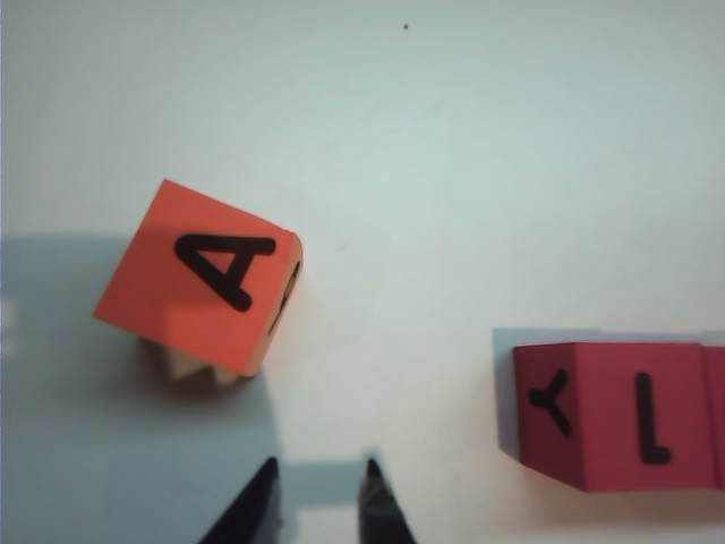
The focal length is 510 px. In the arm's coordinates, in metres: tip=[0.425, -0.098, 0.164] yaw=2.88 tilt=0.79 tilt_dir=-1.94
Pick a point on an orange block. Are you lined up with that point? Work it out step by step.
Orange block: pixel (202, 282)
Where the gripper would land if lowered vertically: (313, 446)
Offset right in the picture ≈ -0.039 m
Offset up in the picture ≈ 0.053 m
Picture right, in the arm's axes = (cos(yaw), sin(yaw)) = (cos(2.88), sin(2.88)) = (-0.966, 0.259)
Picture up, in the arm's axes = (-sin(yaw), cos(yaw)) = (-0.259, -0.966)
Move = offset right × picture right + offset up × picture up = -0.039 × (-0.966, 0.259) + 0.053 × (-0.259, -0.966) = (0.024, -0.061) m
Goal = tip + move = (0.425, -0.098) + (0.024, -0.061) = (0.449, -0.159) m
Distance to move = √(0.024² + (-0.061)²) = 0.066 m
Lined up (within 0.02 m)? 0.066 ≥ 0.02, so no
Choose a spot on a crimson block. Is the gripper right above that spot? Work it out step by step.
Crimson block: pixel (615, 418)
Where the gripper would land if lowered vertically: (313, 446)
Offset right in the picture ≈ 0.102 m
Offset up in the picture ≈ 0.014 m
Picture right, in the arm's axes = (cos(yaw), sin(yaw)) = (cos(2.88), sin(2.88)) = (-0.966, 0.259)
Picture up, in the arm's axes = (-sin(yaw), cos(yaw)) = (-0.259, -0.966)
Move = offset right × picture right + offset up × picture up = 0.102 × (-0.966, 0.259) + 0.014 × (-0.259, -0.966) = (-0.102, 0.013) m
Goal = tip + move = (0.425, -0.098) + (-0.102, 0.013) = (0.323, -0.085) m
Distance to move = √((-0.102)² + 0.013²) = 0.103 m
Lined up (within 0.02 m)? 0.103 ≥ 0.02, so no
